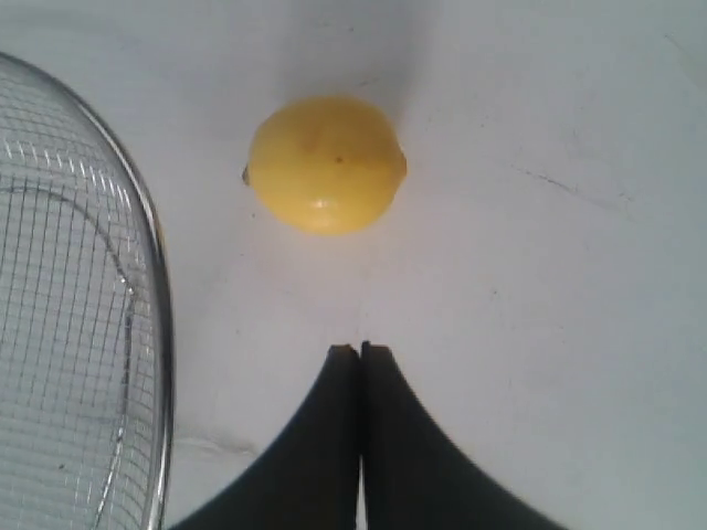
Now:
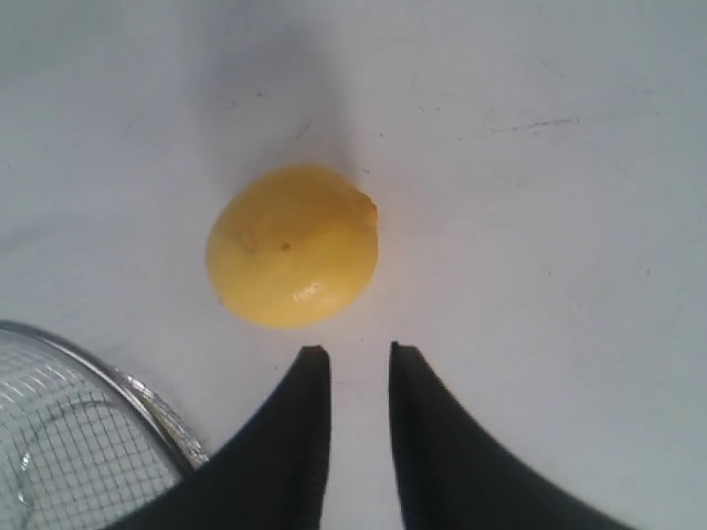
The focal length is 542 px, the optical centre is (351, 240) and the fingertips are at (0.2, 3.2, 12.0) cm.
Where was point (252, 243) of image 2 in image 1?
[311, 144]
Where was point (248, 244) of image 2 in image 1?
[306, 142]
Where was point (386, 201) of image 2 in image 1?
[412, 171]
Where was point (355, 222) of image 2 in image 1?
[393, 173]
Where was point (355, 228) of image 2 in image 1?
[390, 177]
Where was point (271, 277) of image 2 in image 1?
[309, 178]
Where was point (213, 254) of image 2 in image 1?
[265, 136]
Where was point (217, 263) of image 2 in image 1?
[265, 144]
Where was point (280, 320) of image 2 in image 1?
[283, 213]
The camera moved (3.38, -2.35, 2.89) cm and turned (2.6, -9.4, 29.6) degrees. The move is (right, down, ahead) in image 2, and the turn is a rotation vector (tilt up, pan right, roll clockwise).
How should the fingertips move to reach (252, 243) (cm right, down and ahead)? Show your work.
In image 1: (311, 144)
Lens distortion: small
Corrected for the turn = (311, 144) rotated by (-2.6, 9.4, -29.6) degrees = (361, 178)
Shift in x = 361 − 252 = 109 px
Pixels from centre = 361 − 351 = 10 px
Depth = (focal length × move right − pixels from centre × move ahead) ÷ shift = (542 × 3.38 − 10 × 2.89) ÷ 109 = (1831.96 − 28.9) ÷ 109 = 1803.06 ÷ 109 = 16.5 cm
Right of the camera = (x − centre x) × depth ÷ focal length = (252 − 351) × 16.5 ÷ 542 = -3.0 cm
Down from the camera = (y − centre y) × depth ÷ focal length = (243 − 240) × 16.5 ÷ 542 = 0.1 cm
From the fingertips = (right, down, depth) − fingertips = (-3.0, 0.1, 16.5) − (0.2, 3.2, 12.0) = (-3.2, -3.1, 4.5) cm
Between the fingers? no
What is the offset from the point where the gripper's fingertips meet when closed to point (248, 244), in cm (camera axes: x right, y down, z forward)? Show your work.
In image 1: (306, 142)
Lens distortion: small
Corrected for the turn = (306, 142) rotated by (-2.6, 9.4, -29.6) degrees = (355, 179)
Shift in x = 355 − 248 = 107 px
Pixels from centre = 355 − 351 = 4 px
Depth = (focal length × move right − pixels from centre × move ahead) ÷ shift = (542 × 3.38 − 4 × 2.89) ÷ 107 = (1831.96 − 11.56) ÷ 107 = 1820.4 ÷ 107 = 17.0 cm
Right of the camera = (x − centre x) × depth ÷ focal length = (248 − 351) × 17.0 ÷ 542 = -3.2 cm
Down from the camera = (y − centre y) × depth ÷ focal length = (244 − 240) × 17.0 ÷ 542 = 0.1 cm
From the fingertips = (right, down, depth) − fingertips = (-3.2, 0.1, 17.0) − (0.2, 3.2, 12.0) = (-3.4, -3.1, 5.0) cm
Between the fingers? no
